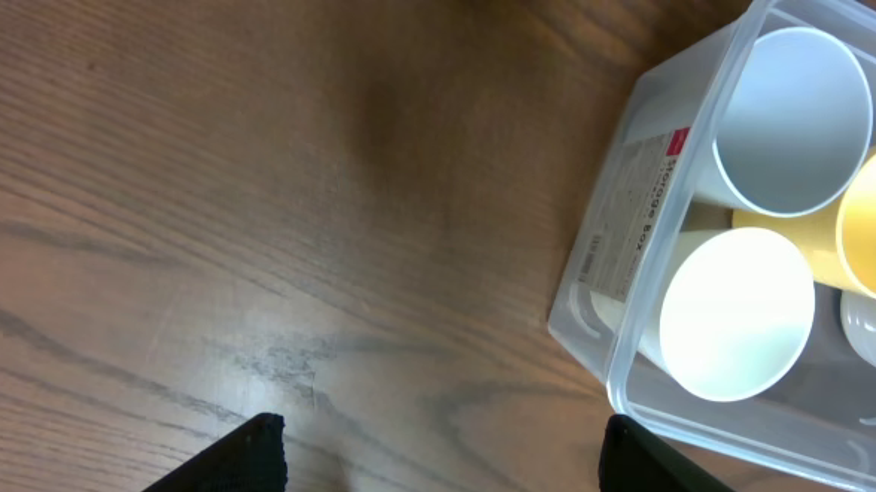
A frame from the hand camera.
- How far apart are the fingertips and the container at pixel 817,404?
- I estimate 36.0 centimeters.
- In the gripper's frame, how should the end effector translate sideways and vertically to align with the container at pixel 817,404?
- Shift 26.5 centimeters to the right and 15.7 centimeters down.
